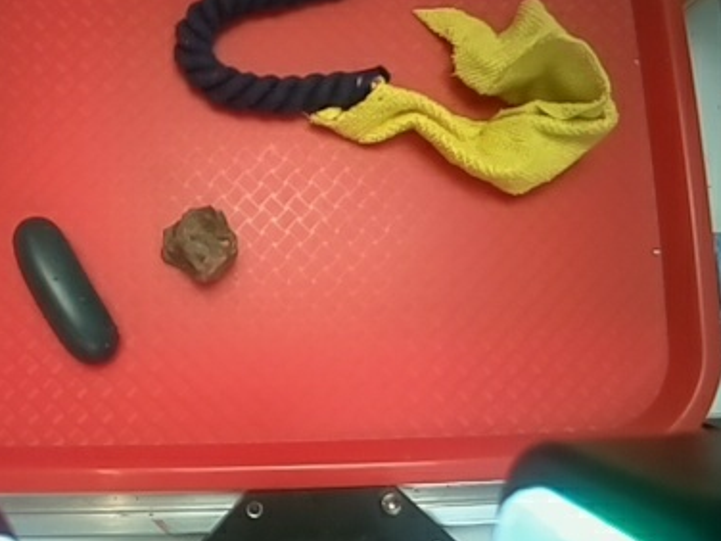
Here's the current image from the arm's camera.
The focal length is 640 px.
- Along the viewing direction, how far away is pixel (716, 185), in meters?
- 0.33 m.
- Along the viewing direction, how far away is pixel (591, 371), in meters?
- 0.30 m.
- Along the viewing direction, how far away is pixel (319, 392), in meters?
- 0.28 m.
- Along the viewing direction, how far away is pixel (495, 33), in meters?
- 0.32 m.
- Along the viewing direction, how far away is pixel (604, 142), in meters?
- 0.32 m.
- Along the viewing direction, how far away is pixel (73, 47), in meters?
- 0.29 m.
